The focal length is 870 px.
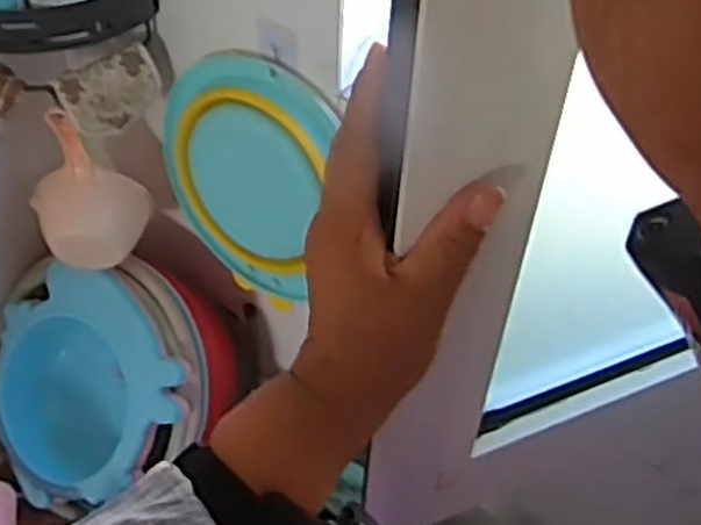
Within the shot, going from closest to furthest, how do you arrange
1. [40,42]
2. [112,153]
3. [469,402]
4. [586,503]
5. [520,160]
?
[520,160] → [469,402] → [40,42] → [586,503] → [112,153]

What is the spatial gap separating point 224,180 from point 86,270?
25.5 centimetres

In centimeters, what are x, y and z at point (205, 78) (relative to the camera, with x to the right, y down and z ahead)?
(-17.0, -21.6, 102.7)

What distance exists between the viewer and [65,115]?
1.05 m

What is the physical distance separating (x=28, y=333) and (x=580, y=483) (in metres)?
0.80

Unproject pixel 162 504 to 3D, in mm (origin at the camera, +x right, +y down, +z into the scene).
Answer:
(-76, 98, 353)

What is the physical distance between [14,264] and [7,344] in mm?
126

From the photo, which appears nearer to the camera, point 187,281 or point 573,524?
point 573,524

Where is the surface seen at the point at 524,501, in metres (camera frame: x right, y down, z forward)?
(0.240, 0.329, 1.201)

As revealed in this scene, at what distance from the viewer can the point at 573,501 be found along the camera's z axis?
45.58 inches

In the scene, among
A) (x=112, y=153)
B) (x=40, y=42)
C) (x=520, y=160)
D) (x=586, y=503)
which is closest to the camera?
(x=520, y=160)

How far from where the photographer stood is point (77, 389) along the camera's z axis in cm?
129.5

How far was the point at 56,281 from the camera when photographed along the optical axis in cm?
123.4

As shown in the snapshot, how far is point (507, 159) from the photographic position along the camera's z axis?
0.36 m

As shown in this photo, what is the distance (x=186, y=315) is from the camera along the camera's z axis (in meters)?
1.20

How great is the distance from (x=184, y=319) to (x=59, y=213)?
21.4 cm

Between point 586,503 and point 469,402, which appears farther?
point 586,503

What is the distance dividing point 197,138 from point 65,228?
0.759ft

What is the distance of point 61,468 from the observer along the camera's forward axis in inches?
47.76

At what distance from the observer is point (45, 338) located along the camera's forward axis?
1.28 metres

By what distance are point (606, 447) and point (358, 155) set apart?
2.857 ft

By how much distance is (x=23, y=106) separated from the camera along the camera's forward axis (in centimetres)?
100.4

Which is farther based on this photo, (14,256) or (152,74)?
(14,256)
